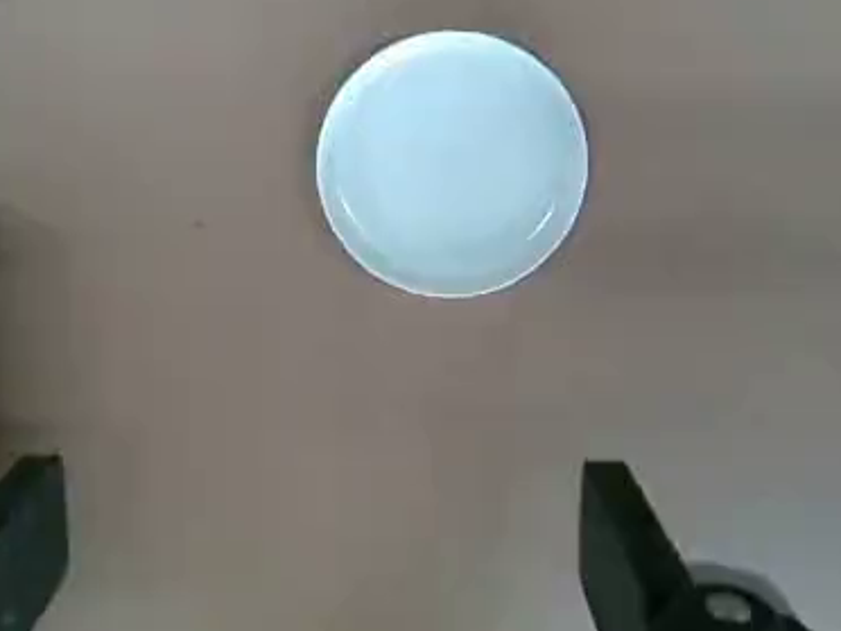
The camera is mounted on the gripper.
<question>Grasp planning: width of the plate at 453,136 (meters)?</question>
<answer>0.184 m</answer>
